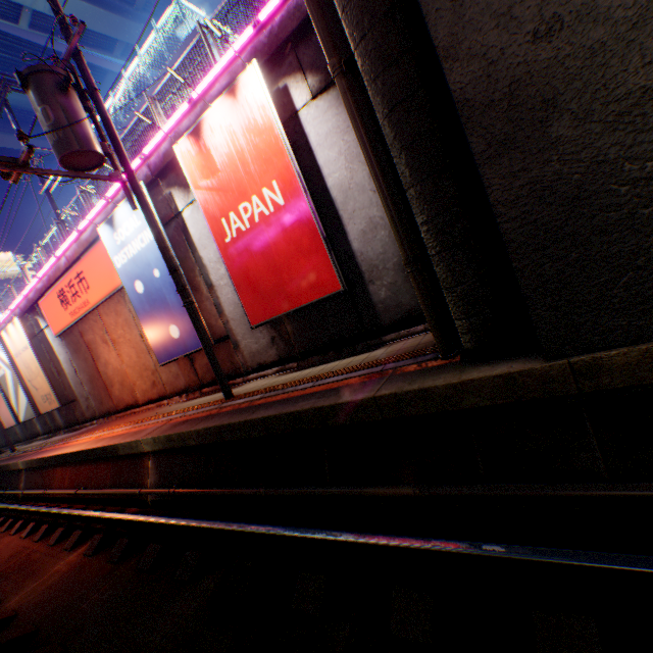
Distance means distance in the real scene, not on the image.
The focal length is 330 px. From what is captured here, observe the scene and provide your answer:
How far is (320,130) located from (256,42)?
6.66 ft

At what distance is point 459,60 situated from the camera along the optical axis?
276cm

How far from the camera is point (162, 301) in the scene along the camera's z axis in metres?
8.98

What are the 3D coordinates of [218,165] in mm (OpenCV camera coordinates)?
(-2246, -3353, 6812)

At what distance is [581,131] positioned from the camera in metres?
2.52

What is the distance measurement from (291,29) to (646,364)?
7191 mm

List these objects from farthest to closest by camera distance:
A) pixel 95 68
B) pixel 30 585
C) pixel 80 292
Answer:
pixel 95 68, pixel 80 292, pixel 30 585

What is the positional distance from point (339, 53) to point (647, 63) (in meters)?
3.01

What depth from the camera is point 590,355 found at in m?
2.84

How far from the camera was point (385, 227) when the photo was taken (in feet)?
20.2

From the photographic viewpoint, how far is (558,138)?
102 inches

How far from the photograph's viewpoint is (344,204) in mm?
6445

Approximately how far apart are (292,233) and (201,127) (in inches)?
119

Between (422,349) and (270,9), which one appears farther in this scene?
(270,9)

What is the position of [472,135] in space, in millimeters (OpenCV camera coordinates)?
(1281, -1674, 2857)

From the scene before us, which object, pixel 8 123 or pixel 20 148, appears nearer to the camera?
pixel 8 123

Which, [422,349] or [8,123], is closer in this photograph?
[422,349]

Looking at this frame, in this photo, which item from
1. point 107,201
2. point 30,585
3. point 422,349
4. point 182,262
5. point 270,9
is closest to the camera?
point 422,349

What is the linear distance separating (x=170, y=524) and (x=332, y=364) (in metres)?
3.77

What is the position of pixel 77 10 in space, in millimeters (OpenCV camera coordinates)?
(-19316, -24452, 25281)

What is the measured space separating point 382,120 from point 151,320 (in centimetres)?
845

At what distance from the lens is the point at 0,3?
24.5 metres

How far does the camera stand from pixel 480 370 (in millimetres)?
3459
